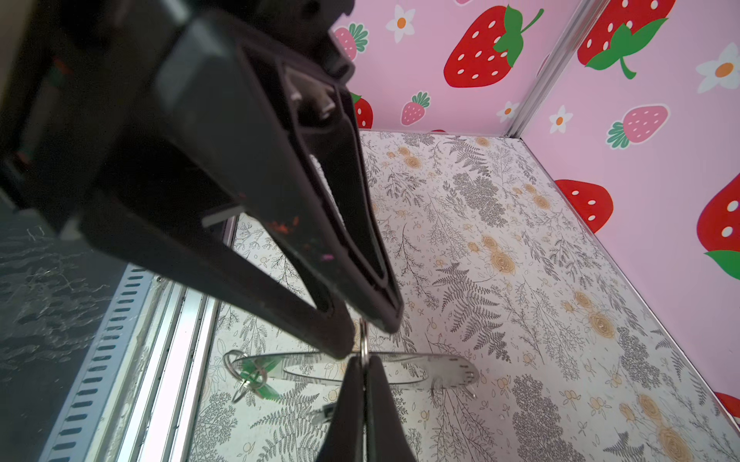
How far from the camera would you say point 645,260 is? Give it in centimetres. Around 49.2 cm.
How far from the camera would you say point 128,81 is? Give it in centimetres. Around 4.8 cm.
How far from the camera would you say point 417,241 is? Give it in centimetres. Around 47.6 cm.
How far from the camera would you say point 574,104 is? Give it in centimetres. Around 61.8 cm.
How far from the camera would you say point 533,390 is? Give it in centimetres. Around 35.4 cm.
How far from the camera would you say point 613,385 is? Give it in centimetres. Around 37.4 cm.
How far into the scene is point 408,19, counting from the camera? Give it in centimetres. Around 54.9 cm.
